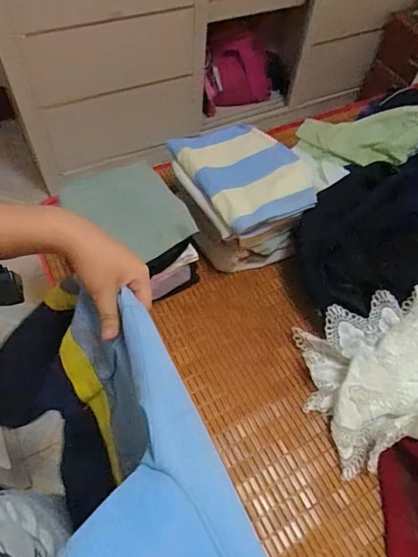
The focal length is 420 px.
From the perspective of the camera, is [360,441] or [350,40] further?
[350,40]

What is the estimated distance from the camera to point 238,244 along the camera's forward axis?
0.990 meters

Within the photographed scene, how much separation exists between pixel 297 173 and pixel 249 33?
1.328 metres

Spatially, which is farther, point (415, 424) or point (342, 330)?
point (342, 330)

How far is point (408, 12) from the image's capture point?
1.998 meters

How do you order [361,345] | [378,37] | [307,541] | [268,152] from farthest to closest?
[378,37]
[268,152]
[361,345]
[307,541]

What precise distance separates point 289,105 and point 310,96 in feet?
0.411

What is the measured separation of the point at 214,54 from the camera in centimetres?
196.6

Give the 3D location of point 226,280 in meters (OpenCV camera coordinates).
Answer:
(0.043, 0.006, 1.036)

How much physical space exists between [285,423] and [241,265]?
1.274 feet

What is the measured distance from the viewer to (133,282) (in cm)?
41.2

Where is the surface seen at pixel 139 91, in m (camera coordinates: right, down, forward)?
(-0.281, -0.764, 1.686)

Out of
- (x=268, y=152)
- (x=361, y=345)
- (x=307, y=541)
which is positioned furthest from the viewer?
(x=268, y=152)

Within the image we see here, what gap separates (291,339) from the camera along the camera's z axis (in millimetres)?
962

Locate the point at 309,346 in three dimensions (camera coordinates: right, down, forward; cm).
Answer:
(22.8, 15.6, 94.9)

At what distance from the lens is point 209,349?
0.941 metres

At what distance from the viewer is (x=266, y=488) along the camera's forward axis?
802 millimetres

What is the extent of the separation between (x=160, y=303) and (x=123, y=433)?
0.513 metres

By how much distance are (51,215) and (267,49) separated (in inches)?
77.68

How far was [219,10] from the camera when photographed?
5.513 ft

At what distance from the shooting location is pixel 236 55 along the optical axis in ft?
6.664

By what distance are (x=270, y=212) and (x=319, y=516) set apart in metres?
0.603

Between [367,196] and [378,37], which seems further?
[378,37]
